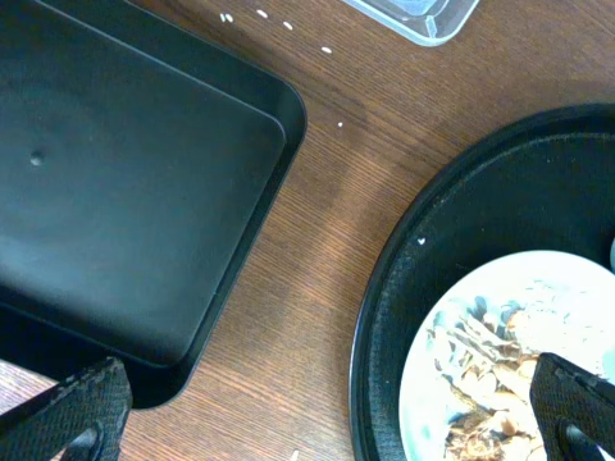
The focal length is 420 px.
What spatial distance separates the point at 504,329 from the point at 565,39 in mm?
212

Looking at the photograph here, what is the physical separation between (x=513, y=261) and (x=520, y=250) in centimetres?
2.5

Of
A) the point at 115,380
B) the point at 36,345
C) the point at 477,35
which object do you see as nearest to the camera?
the point at 115,380

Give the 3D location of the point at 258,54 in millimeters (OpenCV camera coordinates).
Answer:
(-31, -111, 265)

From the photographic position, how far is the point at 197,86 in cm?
25.9

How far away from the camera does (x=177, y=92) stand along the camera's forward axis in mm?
258

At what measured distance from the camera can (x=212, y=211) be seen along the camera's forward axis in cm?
25.7

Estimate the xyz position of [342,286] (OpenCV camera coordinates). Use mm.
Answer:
(23, 36, 265)

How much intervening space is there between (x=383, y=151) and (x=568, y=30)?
16.7 centimetres

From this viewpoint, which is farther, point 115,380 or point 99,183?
point 99,183

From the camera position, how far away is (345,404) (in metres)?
0.262

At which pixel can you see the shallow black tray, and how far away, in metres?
[78, 167], 0.252 metres

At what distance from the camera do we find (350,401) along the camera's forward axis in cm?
24.4

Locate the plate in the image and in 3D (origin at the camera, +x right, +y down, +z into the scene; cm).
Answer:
[590,307], at (19.2, 5.3, 26.8)

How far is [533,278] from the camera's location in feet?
0.870

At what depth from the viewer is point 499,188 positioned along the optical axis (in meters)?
0.273

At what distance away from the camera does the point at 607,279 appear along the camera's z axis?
258 mm

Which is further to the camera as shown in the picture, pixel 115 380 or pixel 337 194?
pixel 337 194

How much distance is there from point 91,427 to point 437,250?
225 millimetres
